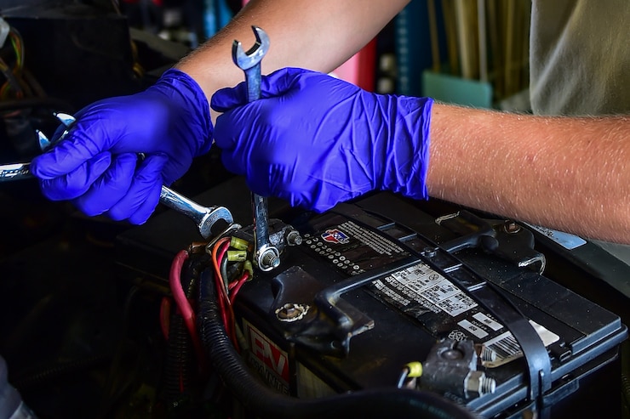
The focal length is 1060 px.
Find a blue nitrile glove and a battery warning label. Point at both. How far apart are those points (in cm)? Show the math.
Blue nitrile glove: at (323, 139), depth ≈ 76.3 cm
Battery warning label: at (449, 310), depth ≈ 71.9 cm
Difference across the image ≈ 14.6 cm
Depth difference = 76.3 − 71.9 = 4.4 cm
Total distance = √(difference across the image² + depth difference²) = √(14.6² + 4.4²) = 15.2 cm
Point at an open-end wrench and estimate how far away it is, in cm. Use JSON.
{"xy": [259, 201], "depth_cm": 77.1}
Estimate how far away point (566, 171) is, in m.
0.750
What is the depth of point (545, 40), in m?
1.013
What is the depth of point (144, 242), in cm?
85.5
